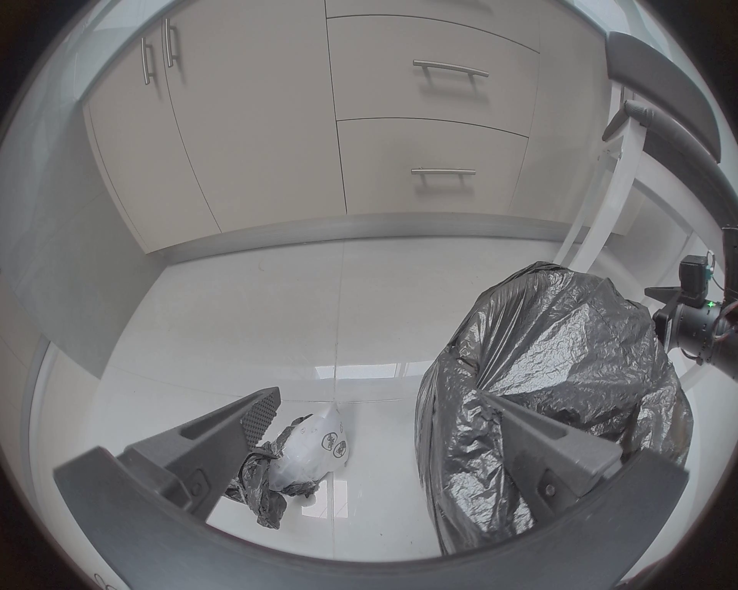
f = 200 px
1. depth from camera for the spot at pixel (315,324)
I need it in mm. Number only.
403
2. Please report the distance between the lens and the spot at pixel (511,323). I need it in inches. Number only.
4.2
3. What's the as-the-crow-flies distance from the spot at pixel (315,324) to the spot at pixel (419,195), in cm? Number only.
39.0
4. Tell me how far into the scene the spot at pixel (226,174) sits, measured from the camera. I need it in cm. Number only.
36.9
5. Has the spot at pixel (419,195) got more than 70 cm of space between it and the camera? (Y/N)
N
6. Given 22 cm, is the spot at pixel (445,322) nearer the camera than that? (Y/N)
N
